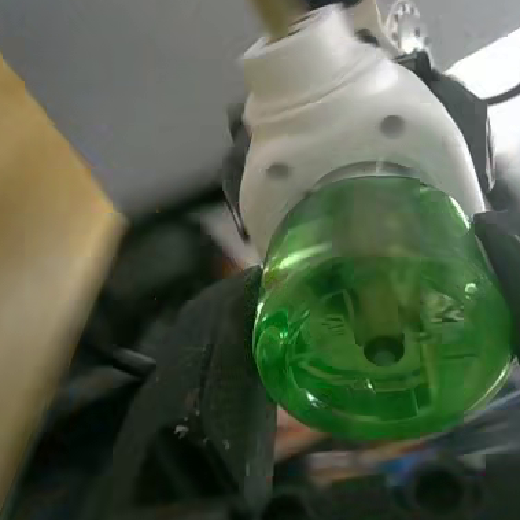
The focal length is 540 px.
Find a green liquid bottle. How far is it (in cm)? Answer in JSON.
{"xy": [382, 336], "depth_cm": 8.3}
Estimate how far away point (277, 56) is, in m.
0.118
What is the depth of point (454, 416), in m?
0.089
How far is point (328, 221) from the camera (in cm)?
9.6
